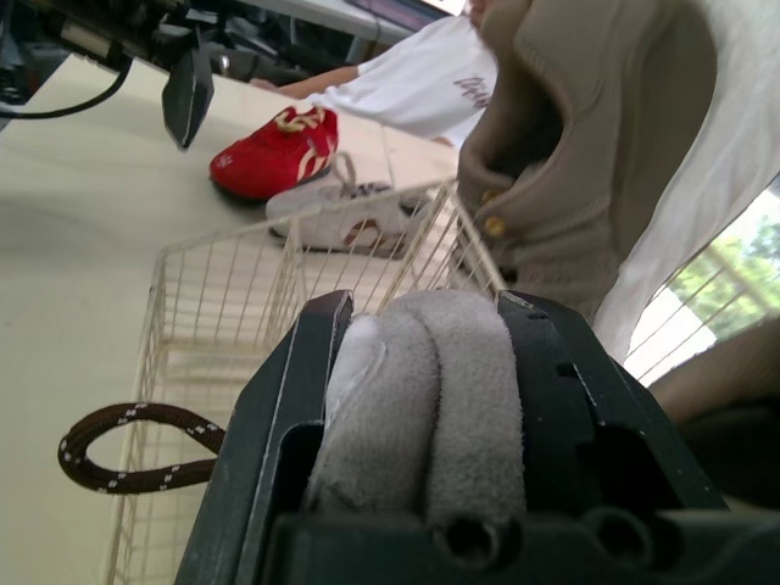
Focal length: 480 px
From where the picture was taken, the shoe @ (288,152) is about 47cm away.
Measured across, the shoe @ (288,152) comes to 7cm.
